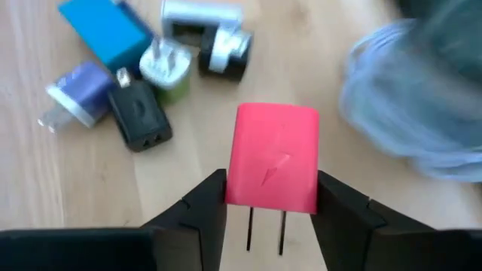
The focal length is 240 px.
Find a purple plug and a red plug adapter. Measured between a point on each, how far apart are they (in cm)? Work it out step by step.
Purple plug: pixel (79, 89), depth ≈ 15.3 cm
Red plug adapter: pixel (272, 153), depth ≈ 8.0 cm
Gap in the image plane ≈ 11.8 cm
Depth gap = 15.3 - 8.0 = 7.3 cm
Straight-line distance = √(gap in the image plane² + depth gap²) = √(11.8² + 7.3²) = 13.9 cm
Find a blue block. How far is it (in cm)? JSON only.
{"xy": [105, 34], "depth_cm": 16.6}
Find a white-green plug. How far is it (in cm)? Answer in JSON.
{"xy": [166, 68], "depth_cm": 16.2}
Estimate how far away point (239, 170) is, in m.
0.080
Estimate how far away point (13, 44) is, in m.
0.184
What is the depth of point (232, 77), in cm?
19.5
